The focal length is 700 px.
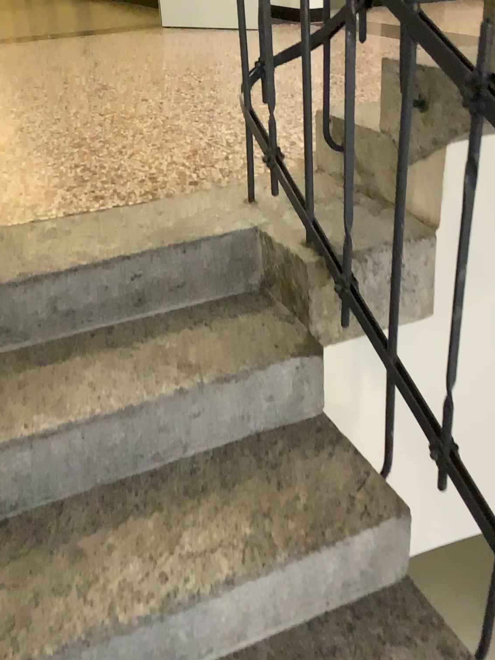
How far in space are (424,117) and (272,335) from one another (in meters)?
0.53

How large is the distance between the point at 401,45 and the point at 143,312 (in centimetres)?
77

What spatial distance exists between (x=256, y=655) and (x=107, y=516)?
1.07 ft

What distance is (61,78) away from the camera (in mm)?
3418

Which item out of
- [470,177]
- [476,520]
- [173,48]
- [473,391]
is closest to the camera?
[470,177]

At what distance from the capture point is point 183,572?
1.09m

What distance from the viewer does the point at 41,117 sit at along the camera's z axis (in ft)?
8.66

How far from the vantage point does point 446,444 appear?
3.63 ft

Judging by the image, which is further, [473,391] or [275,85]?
[275,85]

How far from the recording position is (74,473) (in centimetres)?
123

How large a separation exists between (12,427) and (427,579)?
4.10 feet

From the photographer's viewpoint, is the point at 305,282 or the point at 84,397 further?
the point at 305,282

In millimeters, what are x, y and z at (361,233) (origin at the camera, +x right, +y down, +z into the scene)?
(244, -207, 1482)

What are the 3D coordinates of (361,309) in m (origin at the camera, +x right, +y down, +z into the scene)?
(0.19, -0.04, 1.17)

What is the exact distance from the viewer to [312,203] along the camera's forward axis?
1599 mm

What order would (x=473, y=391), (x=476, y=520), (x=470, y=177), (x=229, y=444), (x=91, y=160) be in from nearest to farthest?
1. (x=470, y=177)
2. (x=476, y=520)
3. (x=229, y=444)
4. (x=473, y=391)
5. (x=91, y=160)

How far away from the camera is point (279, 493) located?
48.3 inches

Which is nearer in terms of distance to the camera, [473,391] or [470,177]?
[470,177]

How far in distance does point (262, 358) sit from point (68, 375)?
0.37 meters

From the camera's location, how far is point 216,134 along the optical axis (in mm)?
2291

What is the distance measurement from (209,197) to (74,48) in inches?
124

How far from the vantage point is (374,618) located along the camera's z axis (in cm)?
118

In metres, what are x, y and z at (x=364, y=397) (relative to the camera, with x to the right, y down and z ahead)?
(0.26, 0.15, 1.55)
